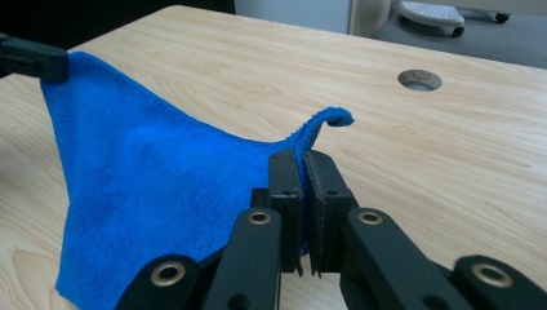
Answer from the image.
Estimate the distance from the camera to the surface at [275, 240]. 0.061m
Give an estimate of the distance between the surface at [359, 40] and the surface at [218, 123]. 0.262m
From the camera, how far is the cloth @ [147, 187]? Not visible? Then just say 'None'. 0.169m
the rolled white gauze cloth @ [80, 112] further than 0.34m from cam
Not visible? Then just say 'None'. None
